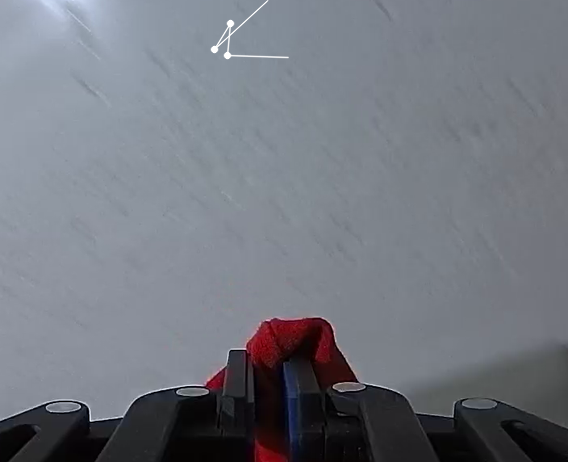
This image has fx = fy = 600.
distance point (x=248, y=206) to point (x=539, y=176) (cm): 40
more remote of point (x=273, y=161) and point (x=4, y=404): point (x=4, y=404)
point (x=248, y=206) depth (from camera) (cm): 85
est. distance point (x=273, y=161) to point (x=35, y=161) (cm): 39
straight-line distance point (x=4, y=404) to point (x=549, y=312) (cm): 98
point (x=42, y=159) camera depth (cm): 90
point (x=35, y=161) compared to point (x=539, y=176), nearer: point (x=539, y=176)
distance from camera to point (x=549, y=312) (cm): 79
